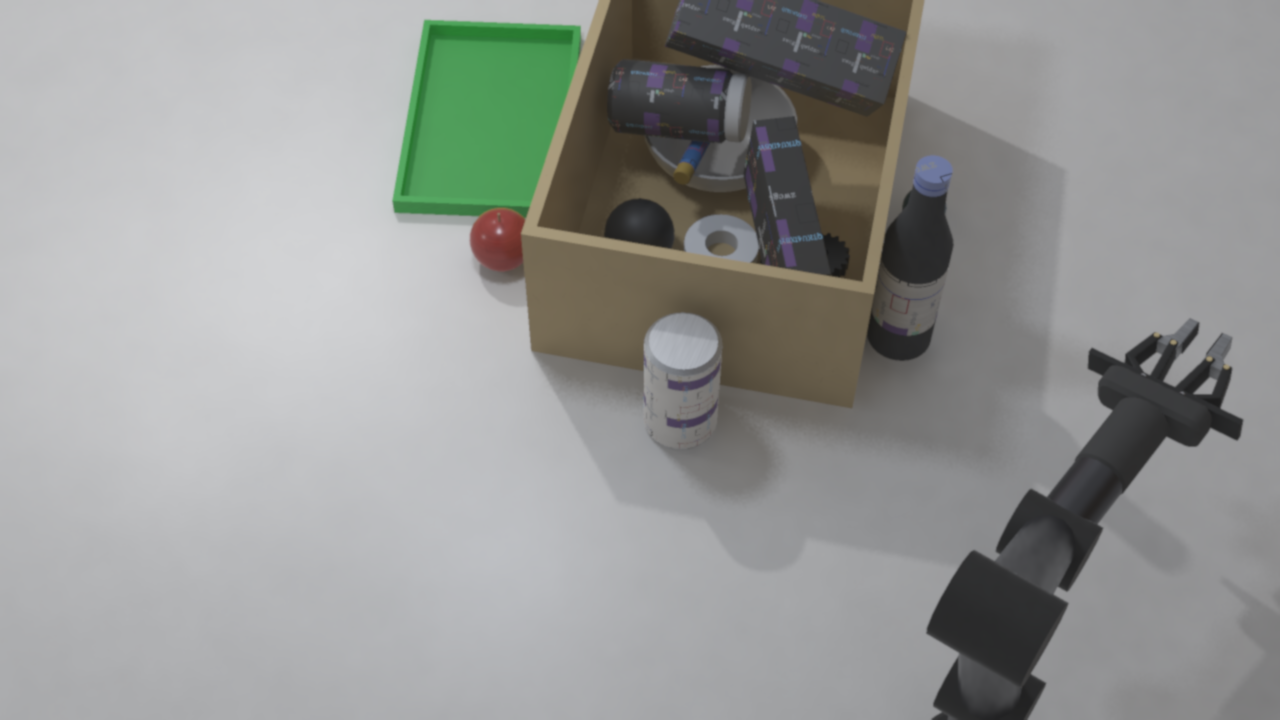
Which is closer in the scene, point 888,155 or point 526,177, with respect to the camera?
point 888,155

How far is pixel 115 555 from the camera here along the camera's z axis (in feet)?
4.804

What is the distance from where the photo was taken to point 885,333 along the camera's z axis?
5.119ft

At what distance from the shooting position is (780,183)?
1.526 meters

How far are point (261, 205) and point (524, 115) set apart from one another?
281mm

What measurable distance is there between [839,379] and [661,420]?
0.164m

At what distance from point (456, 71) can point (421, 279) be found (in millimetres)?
274

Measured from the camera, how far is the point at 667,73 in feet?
5.304

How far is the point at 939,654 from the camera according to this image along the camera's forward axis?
4.637ft

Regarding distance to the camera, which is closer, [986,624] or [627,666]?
[986,624]

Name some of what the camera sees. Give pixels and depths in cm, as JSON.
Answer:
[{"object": "can", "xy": [681, 380], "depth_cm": 143.6}, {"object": "box", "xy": [783, 198], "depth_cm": 152.0}]

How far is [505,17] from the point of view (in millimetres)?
1844

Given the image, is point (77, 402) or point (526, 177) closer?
point (77, 402)

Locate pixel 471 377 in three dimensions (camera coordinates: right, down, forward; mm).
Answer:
(-154, 16, 1572)

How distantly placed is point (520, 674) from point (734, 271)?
1.233 ft

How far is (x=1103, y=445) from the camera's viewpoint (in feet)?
4.378

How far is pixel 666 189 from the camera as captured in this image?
1.700m

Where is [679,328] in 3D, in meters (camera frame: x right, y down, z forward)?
(0.033, -0.027, 1.454)
